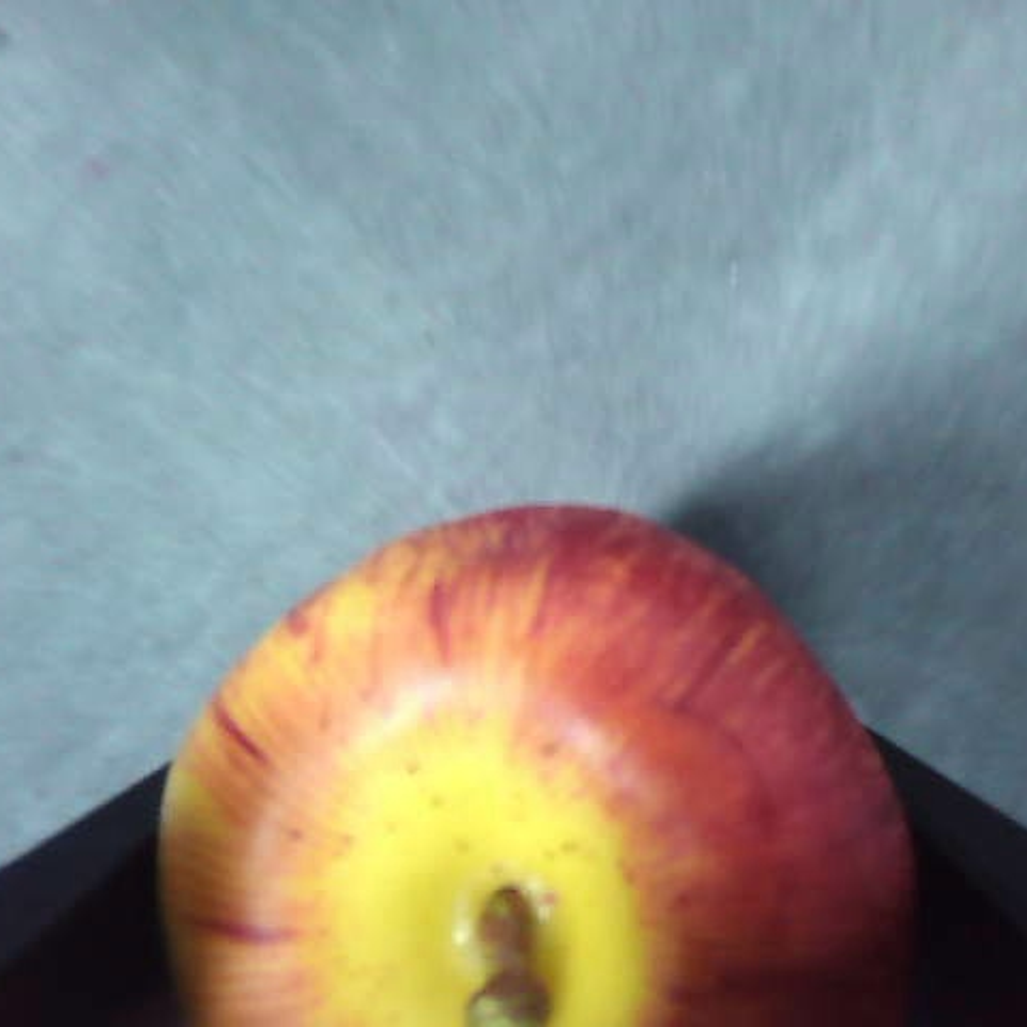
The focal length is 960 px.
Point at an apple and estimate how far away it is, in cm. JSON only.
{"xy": [535, 775], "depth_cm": 7.7}
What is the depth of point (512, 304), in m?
0.218
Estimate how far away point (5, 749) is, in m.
0.216
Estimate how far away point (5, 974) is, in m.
0.072
